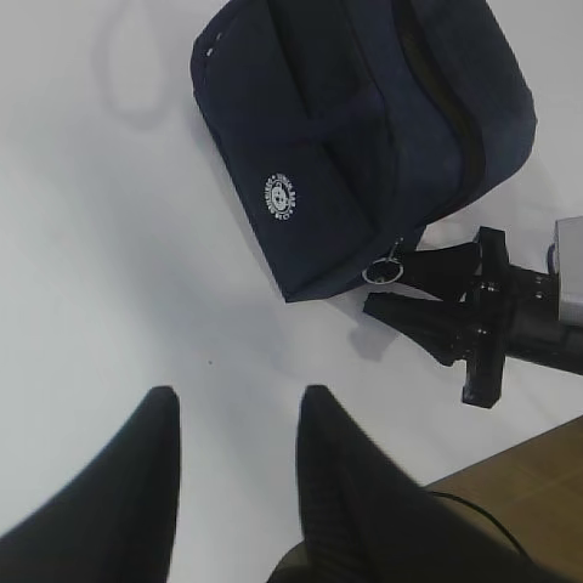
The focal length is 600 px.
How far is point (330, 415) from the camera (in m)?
0.103
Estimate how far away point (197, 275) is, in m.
0.473
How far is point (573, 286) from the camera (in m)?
0.330
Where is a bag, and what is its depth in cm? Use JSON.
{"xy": [363, 118], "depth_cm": 36.1}
